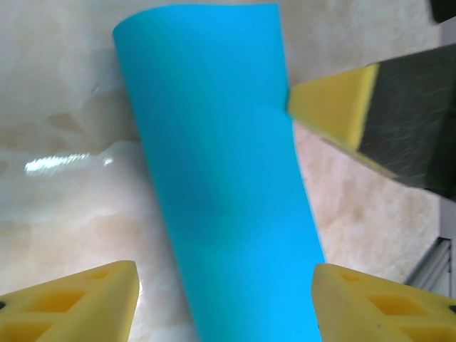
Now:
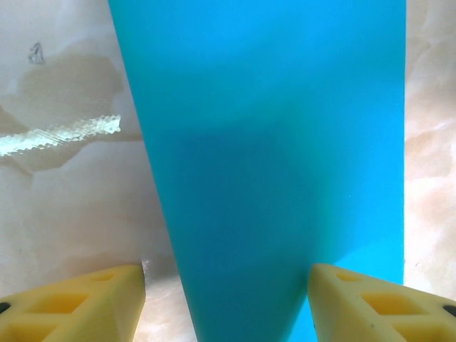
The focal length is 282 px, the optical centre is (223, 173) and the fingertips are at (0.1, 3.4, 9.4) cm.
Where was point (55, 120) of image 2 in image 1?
[100, 126]
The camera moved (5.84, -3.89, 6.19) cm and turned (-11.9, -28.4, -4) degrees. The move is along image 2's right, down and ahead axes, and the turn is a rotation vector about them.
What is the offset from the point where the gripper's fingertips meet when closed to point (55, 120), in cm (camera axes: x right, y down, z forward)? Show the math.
In image 1: (100, 126)
Lens distortion: small
Without the rotation = (100, 126) rotated by (11.9, 28.4, 4) degrees = (250, 65)
Disparity in x = 250 - 55 = 195 px
Pixels from centre = 250 - 223 = 27 px
Depth = (focal length · move right - pixels from centre · move ahead) / disparity = (282 · 5.84 - 27 · 6.19) / 195 = (1646.88 - 167.13) / 195 = 1479.75 / 195 = 7.6 cm
Right of the camera = (x - centre x) · depth / focal length = (55 - 223) · 7.6 / 282 = -4.5 cm
Down from the camera = (y - centre y) · depth / focal length = (120 - 173) · 7.6 / 282 = -1.4 cm
From the fingertips = (right, down, depth) - fingertips = (-4.5, -1.4, 7.6) - (0.1, 3.4, 9.4) = (-4.6, -4.8, -1.8) cm
Would closing now pinch that exact spot? no
